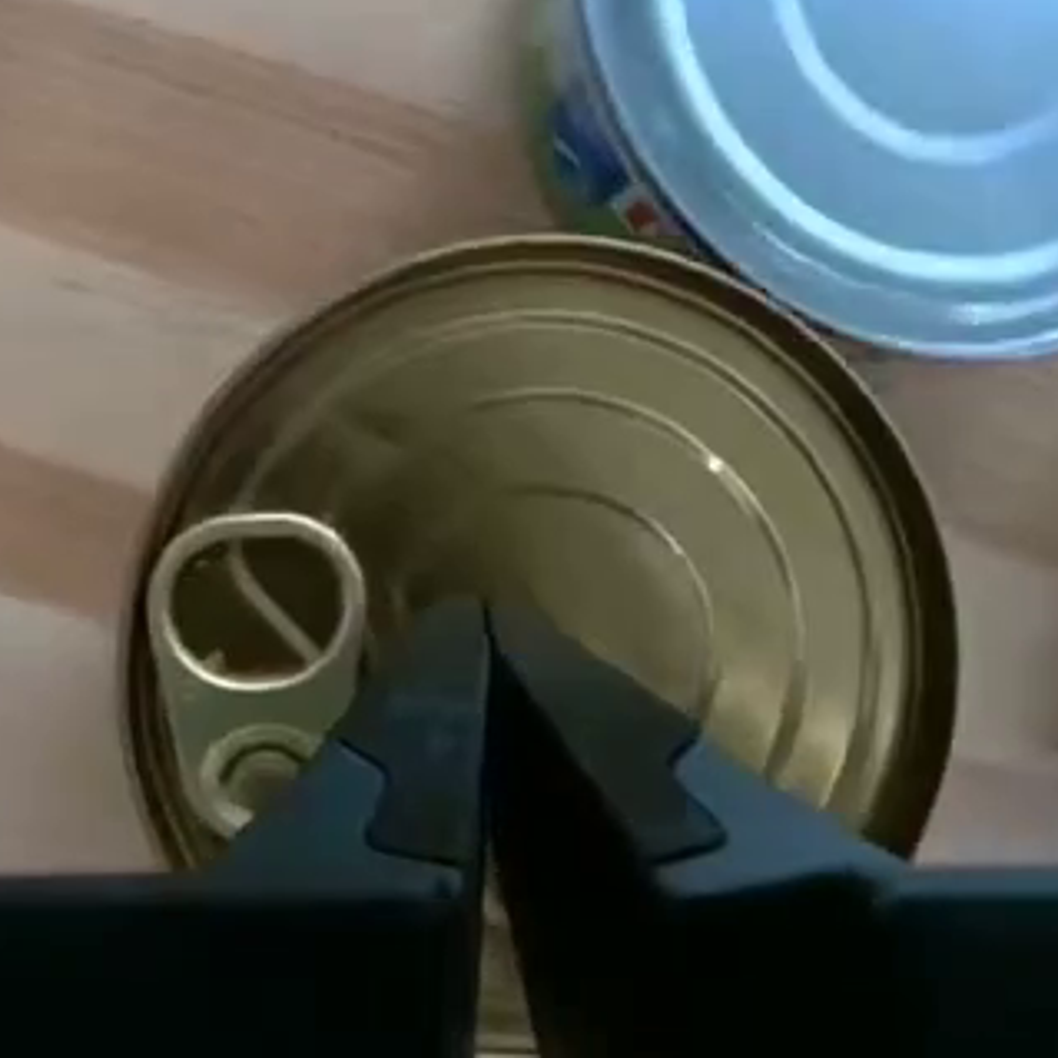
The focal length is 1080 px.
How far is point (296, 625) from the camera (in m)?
0.105
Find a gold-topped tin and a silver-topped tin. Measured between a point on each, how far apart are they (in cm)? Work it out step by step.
Gold-topped tin: at (555, 429), depth ≈ 10.9 cm
Silver-topped tin: at (933, 81), depth ≈ 11.2 cm
Gap across the image ≈ 5.5 cm
Depth gap = 11.2 − 10.9 = 0.3 cm
Distance = √(gap across the image² + depth gap²) = √(5.5² + 0.3²) = 5.5 cm
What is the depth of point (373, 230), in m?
0.140
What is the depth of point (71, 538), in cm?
13.5
